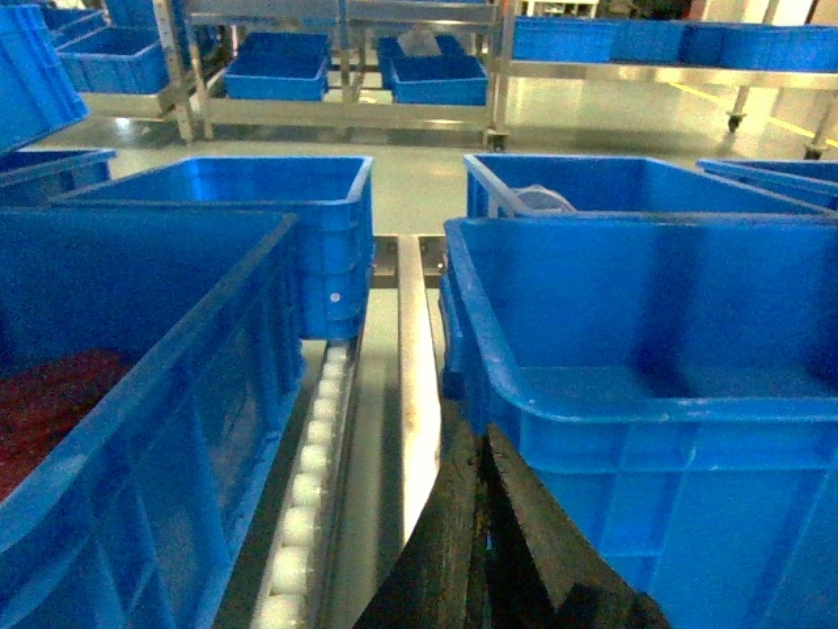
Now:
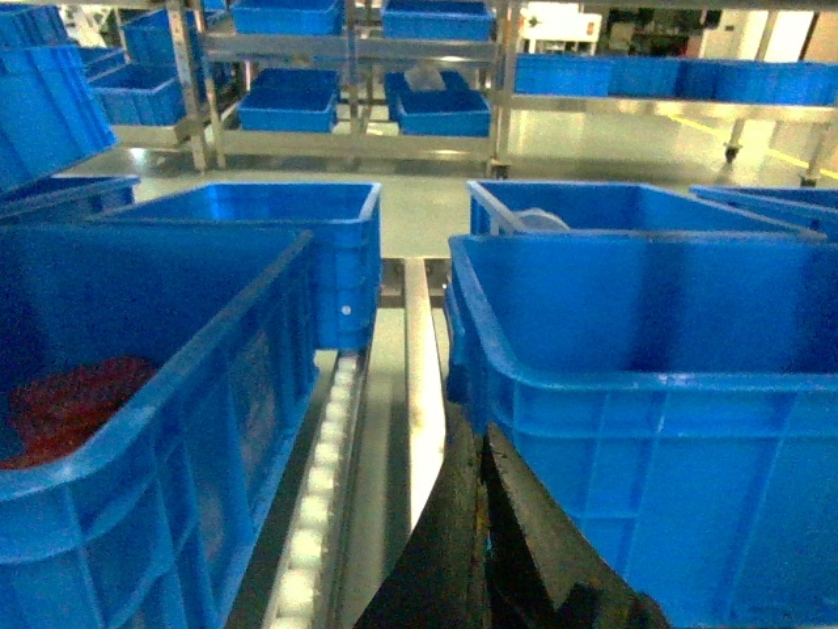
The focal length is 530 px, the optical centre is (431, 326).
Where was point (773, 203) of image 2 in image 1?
[786, 179]
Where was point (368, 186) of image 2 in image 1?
[359, 160]
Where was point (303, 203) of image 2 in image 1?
[290, 179]
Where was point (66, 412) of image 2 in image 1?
[28, 417]
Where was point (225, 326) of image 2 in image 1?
[188, 337]
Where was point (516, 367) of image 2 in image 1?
[523, 392]
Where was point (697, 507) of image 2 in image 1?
[726, 543]
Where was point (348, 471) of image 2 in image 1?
[337, 476]
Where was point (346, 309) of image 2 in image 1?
[335, 297]
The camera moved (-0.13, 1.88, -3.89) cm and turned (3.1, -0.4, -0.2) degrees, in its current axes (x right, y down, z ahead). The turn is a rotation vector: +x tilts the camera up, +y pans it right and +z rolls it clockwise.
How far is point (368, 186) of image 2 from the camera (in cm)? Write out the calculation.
Same point in image 1: (359, 160)
Lens distortion: small
With the camera's turn undone = (359, 160) rotated by (-3.1, 0.4, 0.2) degrees = (364, 191)
Parallax in y = 191 - 186 = 5 px, too small to triangulate
Depth by eye ≈ 95.3 cm
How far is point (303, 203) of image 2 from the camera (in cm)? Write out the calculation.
Same point in image 1: (290, 179)
Lens distortion: small
With the camera's turn undone = (290, 179) rotated by (-3.1, 0.4, 0.2) degrees = (296, 209)
Parallax in x = 296 - 303 = -7 px, too small to triangulate
Depth by eye ≈ 97.1 cm
